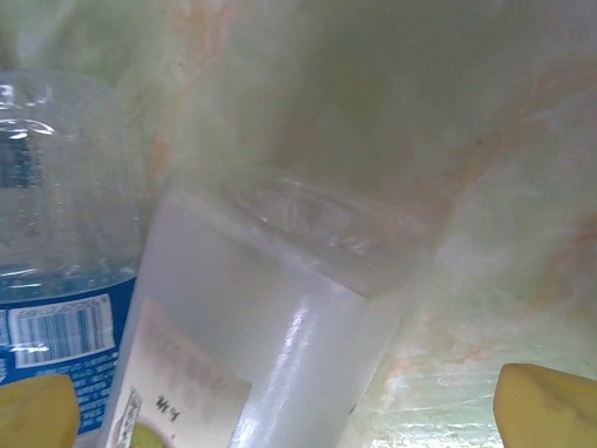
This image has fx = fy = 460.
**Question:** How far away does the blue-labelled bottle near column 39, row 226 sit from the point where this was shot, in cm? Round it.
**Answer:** ~15cm.

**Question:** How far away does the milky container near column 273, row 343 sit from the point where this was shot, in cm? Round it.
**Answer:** ~9cm.

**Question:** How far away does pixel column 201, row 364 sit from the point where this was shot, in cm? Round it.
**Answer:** ~10cm.

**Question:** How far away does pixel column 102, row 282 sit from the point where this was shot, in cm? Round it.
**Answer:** ~15cm.

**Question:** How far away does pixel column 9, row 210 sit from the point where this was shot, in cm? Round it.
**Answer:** ~14cm.

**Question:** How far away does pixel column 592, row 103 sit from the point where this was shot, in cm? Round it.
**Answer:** ~10cm.

